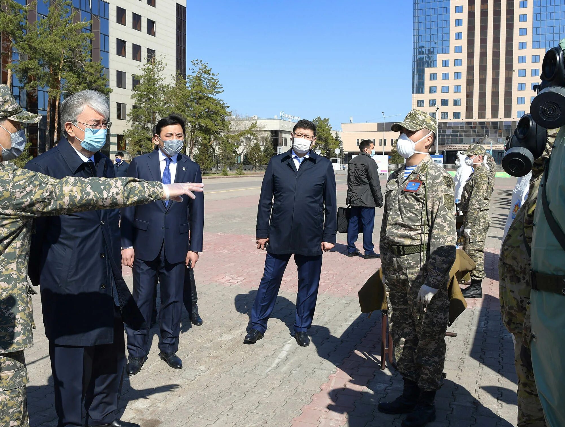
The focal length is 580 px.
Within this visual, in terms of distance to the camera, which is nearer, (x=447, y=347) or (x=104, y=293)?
(x=104, y=293)

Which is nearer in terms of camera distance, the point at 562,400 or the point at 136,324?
the point at 562,400

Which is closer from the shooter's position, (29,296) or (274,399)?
(29,296)

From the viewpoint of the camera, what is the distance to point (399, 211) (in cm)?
422

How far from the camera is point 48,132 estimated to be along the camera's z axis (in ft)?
138

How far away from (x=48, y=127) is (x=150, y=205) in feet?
136

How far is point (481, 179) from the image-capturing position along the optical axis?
7905mm

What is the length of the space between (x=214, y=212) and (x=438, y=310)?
16.1 meters

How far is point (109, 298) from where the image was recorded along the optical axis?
372 cm

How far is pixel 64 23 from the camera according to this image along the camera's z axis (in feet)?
121

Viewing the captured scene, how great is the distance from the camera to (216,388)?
189 inches

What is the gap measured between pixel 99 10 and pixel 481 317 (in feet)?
175

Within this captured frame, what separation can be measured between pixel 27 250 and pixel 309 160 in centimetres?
375

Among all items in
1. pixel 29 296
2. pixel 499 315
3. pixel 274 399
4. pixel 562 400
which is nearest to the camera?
pixel 562 400

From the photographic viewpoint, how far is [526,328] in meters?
3.20

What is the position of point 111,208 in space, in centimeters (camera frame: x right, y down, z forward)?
(-84, -2, 286)

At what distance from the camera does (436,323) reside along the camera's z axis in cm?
406

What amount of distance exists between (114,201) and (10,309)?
70 centimetres

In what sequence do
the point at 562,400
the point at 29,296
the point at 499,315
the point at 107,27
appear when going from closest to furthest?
the point at 562,400 < the point at 29,296 < the point at 499,315 < the point at 107,27

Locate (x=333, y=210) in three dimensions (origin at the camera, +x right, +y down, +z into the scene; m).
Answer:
(0.55, -0.04, 6.14)

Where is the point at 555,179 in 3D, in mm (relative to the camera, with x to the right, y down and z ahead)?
(1107, -139, 2350)

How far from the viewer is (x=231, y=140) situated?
217 ft

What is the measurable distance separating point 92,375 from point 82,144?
1.56 meters
